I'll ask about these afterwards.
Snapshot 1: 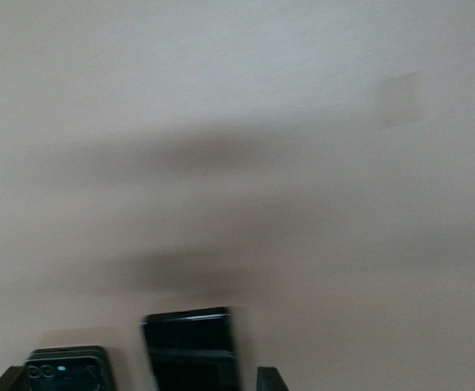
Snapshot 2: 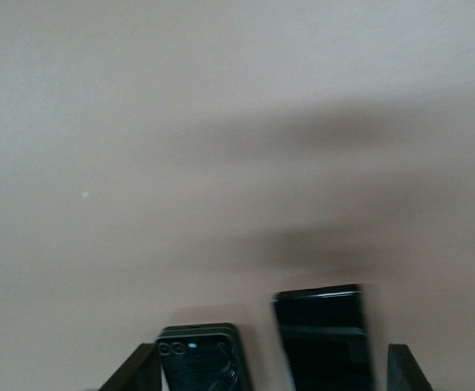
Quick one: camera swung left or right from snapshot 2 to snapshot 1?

Right.

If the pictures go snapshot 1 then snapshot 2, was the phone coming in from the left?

Yes.

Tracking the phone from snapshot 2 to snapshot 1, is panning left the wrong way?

No.

